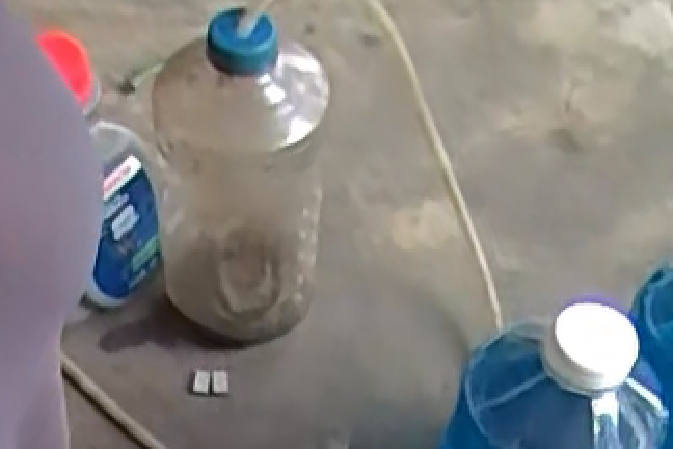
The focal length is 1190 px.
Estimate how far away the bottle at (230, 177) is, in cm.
73.6
